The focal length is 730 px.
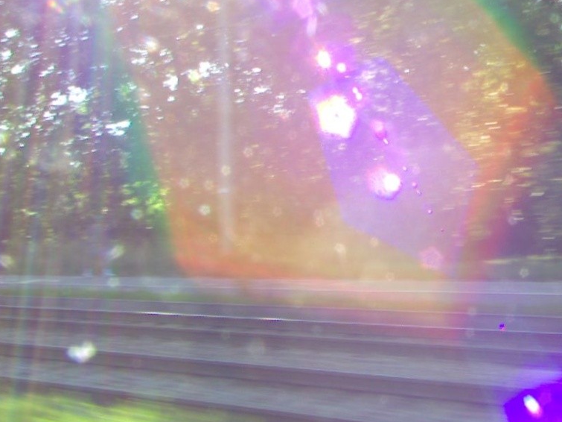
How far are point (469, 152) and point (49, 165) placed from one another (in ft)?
68.8

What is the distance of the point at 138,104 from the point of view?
1298 inches

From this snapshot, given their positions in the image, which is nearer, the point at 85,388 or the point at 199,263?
the point at 85,388

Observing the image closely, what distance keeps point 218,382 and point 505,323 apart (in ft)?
13.9

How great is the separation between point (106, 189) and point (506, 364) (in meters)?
26.6

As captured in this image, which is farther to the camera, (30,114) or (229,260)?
(30,114)

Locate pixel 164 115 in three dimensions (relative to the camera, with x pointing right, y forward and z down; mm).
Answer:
(-4757, 33485, -3875)

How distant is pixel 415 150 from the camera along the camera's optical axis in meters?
25.7

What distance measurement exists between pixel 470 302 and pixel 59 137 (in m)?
24.0

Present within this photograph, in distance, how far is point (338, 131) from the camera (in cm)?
2877

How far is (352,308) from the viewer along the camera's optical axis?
1161 centimetres

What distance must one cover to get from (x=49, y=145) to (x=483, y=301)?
24047 millimetres

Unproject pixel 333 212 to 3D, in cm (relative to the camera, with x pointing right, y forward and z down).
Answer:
(206, 2813, 4)

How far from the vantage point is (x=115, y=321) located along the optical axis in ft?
45.1

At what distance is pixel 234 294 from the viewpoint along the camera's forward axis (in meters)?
15.5

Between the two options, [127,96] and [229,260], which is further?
[127,96]

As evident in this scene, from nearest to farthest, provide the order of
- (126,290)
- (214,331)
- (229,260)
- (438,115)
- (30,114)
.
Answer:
(214,331) → (126,290) → (229,260) → (438,115) → (30,114)

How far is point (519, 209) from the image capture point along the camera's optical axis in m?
34.6

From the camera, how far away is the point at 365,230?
24868 mm

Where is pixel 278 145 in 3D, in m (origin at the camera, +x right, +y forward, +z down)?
(0.00, 33.02, -2.74)

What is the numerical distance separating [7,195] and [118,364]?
29015 millimetres

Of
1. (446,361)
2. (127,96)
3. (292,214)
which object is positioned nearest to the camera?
(446,361)

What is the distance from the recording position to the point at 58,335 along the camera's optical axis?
1137cm
